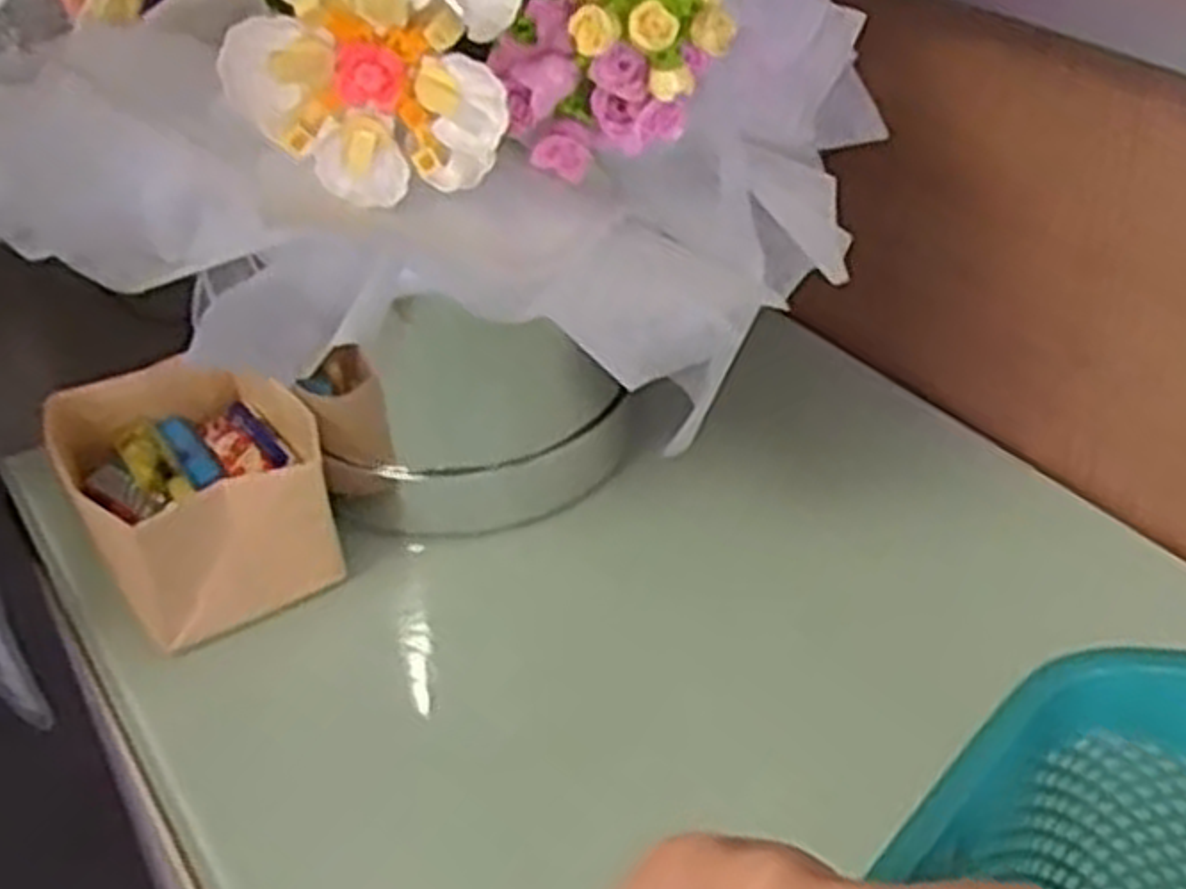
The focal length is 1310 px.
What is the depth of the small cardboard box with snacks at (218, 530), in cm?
58.0
